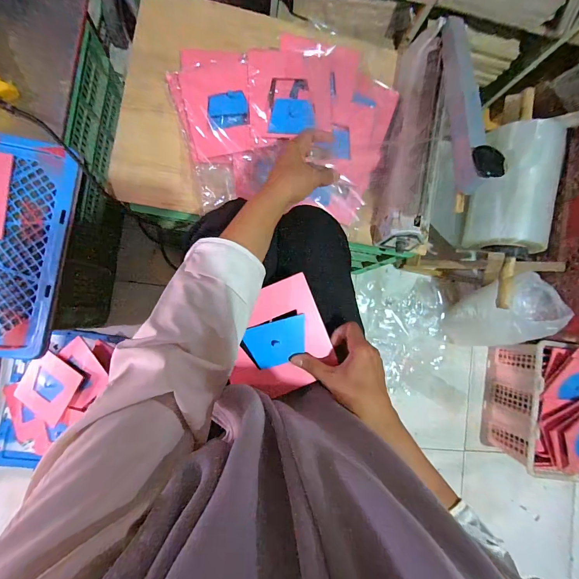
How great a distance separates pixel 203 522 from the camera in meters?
0.16

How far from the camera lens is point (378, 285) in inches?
35.65

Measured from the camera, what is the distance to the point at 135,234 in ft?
2.71

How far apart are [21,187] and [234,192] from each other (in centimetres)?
34.7

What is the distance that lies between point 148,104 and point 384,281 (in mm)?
729

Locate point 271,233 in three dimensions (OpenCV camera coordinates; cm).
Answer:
(-2.3, -6.9, 37.0)

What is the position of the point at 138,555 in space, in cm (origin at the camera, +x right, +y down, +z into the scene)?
(-7.4, 13.1, 14.3)

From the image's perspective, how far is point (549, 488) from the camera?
37.12 inches

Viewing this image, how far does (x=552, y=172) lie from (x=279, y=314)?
2.431 ft

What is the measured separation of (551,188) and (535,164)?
0.07 metres

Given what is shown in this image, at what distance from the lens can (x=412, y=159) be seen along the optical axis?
520 mm

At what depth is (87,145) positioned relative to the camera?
616 mm

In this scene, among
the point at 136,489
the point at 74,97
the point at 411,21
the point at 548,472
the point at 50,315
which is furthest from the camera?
the point at 548,472

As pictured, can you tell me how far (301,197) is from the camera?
0.38 metres

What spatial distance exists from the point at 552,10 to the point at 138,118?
0.78 m

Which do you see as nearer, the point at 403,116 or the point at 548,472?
the point at 403,116

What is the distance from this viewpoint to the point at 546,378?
78.7 cm

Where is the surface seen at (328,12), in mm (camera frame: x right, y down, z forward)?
(80, -568, 624)

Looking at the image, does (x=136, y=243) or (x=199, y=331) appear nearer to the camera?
(x=199, y=331)

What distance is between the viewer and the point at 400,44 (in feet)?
2.23

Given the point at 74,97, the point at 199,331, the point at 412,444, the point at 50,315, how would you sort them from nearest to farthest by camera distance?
1. the point at 199,331
2. the point at 412,444
3. the point at 50,315
4. the point at 74,97

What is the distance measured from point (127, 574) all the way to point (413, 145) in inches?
24.37

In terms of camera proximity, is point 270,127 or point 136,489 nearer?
point 136,489
